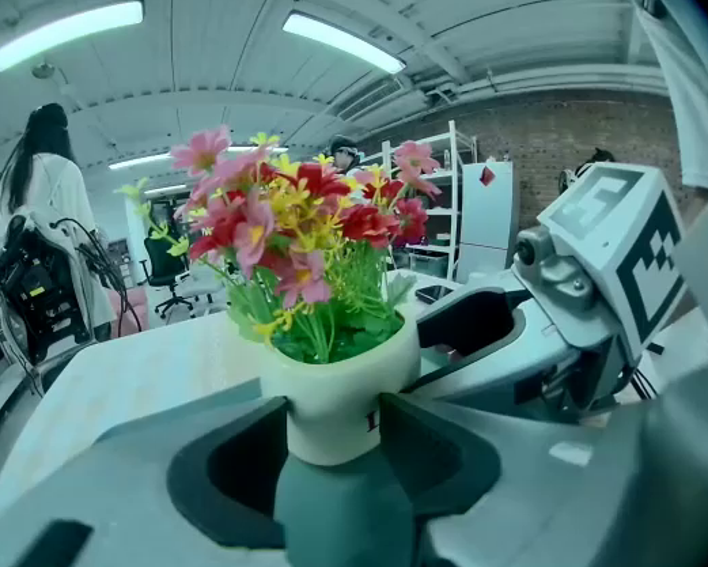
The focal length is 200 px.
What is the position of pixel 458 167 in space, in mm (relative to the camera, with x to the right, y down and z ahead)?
(1142, -1245, 1995)

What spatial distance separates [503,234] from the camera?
1.811 m

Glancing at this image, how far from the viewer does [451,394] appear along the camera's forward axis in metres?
0.098

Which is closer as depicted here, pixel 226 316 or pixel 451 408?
pixel 451 408

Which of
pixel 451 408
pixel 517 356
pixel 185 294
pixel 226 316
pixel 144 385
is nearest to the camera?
pixel 451 408

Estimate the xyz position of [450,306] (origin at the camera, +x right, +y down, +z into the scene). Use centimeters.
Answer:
(8.0, 1.8, 16.4)

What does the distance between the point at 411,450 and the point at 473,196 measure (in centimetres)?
243.5

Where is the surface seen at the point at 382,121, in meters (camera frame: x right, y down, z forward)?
(0.525, -2.662, 2.955)

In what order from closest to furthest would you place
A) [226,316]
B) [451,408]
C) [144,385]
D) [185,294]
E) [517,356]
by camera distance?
[451,408], [517,356], [144,385], [226,316], [185,294]

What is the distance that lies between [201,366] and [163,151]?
5.264 meters

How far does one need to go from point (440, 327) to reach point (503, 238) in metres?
2.216

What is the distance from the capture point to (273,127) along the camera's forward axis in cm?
323.8

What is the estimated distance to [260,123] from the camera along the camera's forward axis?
2969mm

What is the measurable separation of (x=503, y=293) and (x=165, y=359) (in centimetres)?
37.9

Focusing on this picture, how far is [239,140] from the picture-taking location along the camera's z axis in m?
3.476

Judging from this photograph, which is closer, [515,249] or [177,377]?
[177,377]

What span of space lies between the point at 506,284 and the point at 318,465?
190 millimetres

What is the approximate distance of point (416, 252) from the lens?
286.4 cm

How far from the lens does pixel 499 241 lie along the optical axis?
1856 mm

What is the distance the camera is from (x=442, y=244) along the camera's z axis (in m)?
2.452

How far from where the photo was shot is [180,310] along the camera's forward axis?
2.109 metres

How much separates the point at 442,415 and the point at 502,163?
7.921ft
